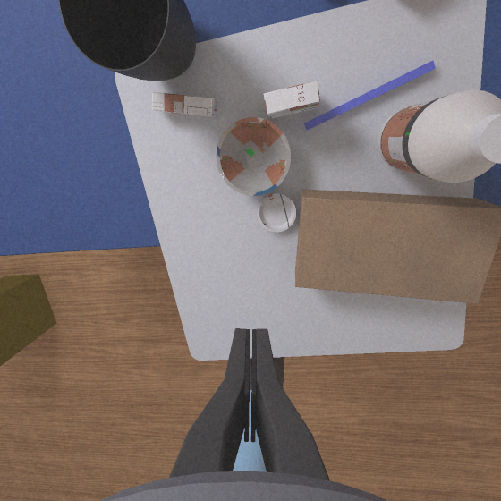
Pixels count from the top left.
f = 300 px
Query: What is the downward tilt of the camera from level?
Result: Around 68°.
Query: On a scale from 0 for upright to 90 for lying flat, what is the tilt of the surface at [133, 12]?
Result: Around 14°.
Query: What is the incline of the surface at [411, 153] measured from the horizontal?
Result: Around 90°.
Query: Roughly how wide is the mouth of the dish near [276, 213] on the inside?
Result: Around 4.5 centimetres.
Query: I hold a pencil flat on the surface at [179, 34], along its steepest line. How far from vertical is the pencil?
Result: Around 2°.
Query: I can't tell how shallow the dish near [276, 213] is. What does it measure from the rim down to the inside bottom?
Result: Around 0.8 centimetres.
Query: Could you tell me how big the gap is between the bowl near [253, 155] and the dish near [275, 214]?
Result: Around 1.9 centimetres.
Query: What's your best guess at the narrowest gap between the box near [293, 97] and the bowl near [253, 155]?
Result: Around 0.4 centimetres.
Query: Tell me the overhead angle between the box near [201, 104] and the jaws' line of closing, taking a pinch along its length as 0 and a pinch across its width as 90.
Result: Around 5°.
